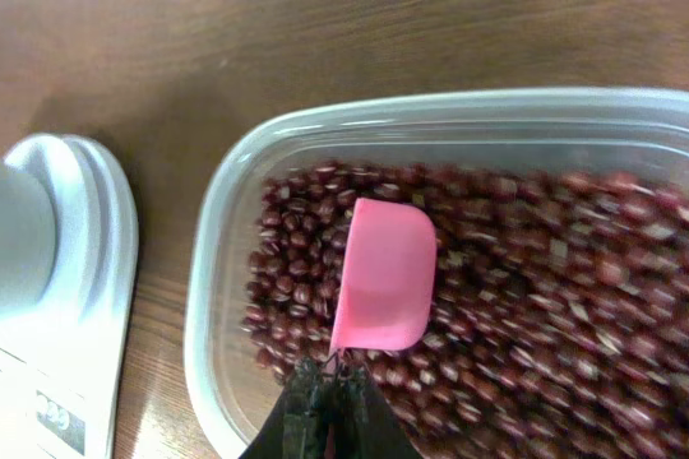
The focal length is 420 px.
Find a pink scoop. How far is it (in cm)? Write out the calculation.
Location: (389, 262)
Endpoints: (376, 348), (400, 205)
Apparent size = √((400 - 376)² + (348 - 205)²) = 145 px
Actual size ≈ 4.3 cm
Distance from the camera = focal length · actual size / apparent size = 420 · 4.3 / 145 = 12.5 cm
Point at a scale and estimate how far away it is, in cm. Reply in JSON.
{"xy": [52, 352], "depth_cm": 27.3}
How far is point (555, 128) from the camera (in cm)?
9.7
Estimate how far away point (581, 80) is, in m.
0.16
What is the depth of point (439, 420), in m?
0.13
